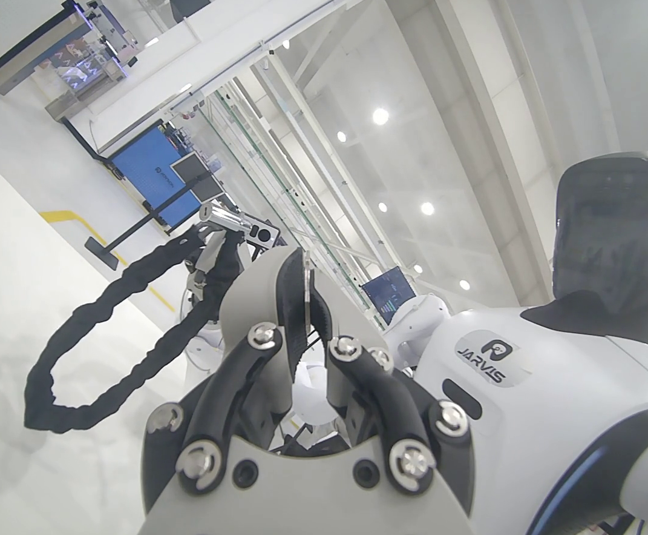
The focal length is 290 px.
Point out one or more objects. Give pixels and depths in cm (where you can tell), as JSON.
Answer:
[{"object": "cylinder", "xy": [220, 216], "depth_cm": 25.6}, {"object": "key", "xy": [307, 283]}]

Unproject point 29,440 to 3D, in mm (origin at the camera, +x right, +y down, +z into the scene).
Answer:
(-307, 181, 260)

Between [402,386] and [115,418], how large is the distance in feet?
1.584

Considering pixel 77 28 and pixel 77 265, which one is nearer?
pixel 77 265

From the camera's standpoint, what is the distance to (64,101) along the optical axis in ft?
10.483

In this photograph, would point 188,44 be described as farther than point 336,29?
No

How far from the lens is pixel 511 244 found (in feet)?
14.693

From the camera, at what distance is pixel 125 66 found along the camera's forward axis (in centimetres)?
343.2

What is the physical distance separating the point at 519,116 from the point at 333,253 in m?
4.619

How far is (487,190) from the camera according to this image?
433.9 centimetres

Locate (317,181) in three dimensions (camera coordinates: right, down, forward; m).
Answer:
(-0.156, -2.071, 6.992)

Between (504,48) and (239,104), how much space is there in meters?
5.524

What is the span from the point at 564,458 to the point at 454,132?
188.20 inches

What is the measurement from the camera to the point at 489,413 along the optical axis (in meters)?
0.347

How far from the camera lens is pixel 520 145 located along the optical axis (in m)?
3.487

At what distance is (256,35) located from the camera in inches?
147.60

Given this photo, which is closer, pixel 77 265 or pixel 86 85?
pixel 77 265

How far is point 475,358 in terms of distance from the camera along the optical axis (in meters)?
0.388
